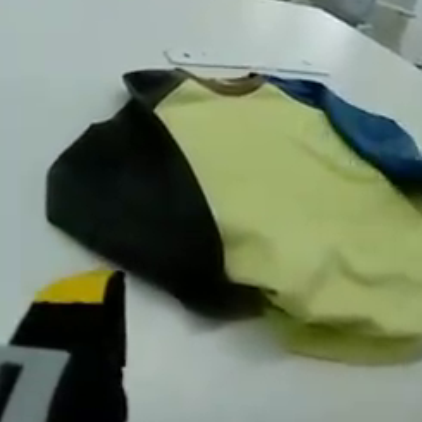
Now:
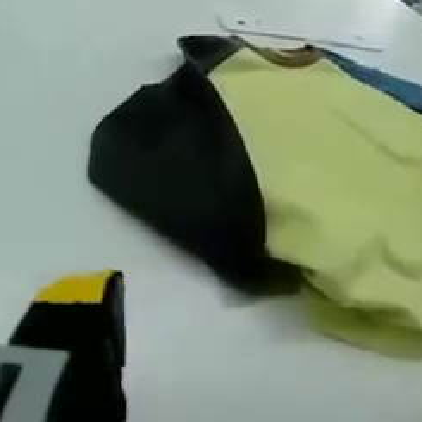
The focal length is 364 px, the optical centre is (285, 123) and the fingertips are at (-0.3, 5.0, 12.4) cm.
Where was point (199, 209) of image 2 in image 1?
[157, 239]
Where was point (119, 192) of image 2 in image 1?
[77, 228]
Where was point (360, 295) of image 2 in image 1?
[322, 310]
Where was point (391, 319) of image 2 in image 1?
[357, 330]
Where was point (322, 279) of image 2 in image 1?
[284, 298]
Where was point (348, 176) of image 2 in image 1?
[300, 198]
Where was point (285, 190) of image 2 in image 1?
[238, 215]
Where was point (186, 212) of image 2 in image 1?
[145, 244]
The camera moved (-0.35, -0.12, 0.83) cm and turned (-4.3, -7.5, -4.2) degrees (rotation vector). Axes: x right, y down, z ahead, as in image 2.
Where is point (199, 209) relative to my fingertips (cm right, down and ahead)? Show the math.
In image 1: (157, 239)
Lens distortion: too large to triangulate
Depth ≈ 20.7 cm
Right of the camera ≈ -5.1 cm
Down from the camera ≈ 5.1 cm
From the fingertips = (right, down, depth) - fingertips = (-5.1, 5.1, 20.7) - (-0.3, 5.0, 12.4) = (-4.8, 0.1, 8.3) cm
Between the fingers? no
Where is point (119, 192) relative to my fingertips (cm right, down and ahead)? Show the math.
In image 1: (77, 228)
Lens distortion: too large to triangulate
Depth ≈ 21.9 cm
Right of the camera ≈ -10.9 cm
Down from the camera ≈ 4.5 cm
From the fingertips = (right, down, depth) - fingertips = (-10.9, 4.5, 21.9) - (-0.3, 5.0, 12.4) = (-10.6, -0.5, 9.5) cm
Between the fingers? no
